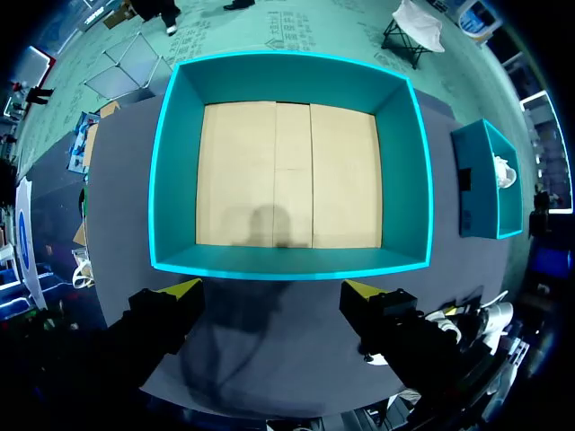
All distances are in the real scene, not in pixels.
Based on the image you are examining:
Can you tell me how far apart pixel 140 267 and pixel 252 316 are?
26.8 cm

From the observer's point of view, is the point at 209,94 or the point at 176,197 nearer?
the point at 176,197

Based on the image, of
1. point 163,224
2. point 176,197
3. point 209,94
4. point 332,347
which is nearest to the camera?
point 163,224

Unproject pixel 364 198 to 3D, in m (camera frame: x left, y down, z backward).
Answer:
(-0.157, -0.030, -0.334)

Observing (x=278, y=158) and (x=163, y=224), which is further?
(x=278, y=158)

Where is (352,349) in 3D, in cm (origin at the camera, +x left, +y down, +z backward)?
(-17.2, 32.3, -34.7)

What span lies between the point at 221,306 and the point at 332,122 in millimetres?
422

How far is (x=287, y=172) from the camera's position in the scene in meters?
0.329

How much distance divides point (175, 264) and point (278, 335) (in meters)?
0.267

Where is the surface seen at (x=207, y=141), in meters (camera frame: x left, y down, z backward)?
(0.139, -0.139, -0.322)

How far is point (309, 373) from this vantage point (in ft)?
1.130

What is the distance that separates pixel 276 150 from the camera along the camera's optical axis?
0.327 meters

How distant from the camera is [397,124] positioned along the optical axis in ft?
0.849

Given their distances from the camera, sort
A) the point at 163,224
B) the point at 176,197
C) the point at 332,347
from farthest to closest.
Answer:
the point at 332,347 → the point at 176,197 → the point at 163,224

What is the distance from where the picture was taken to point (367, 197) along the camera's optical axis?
0.334m

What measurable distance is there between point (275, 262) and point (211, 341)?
28.4cm

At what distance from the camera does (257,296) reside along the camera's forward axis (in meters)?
0.336

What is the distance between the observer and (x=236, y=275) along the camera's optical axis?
0.636 feet

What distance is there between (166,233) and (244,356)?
1.074 feet

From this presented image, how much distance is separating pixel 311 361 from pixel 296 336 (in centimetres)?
9.6

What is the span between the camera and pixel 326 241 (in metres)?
0.332

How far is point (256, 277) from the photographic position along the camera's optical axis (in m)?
0.195

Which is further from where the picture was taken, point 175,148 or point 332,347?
point 332,347
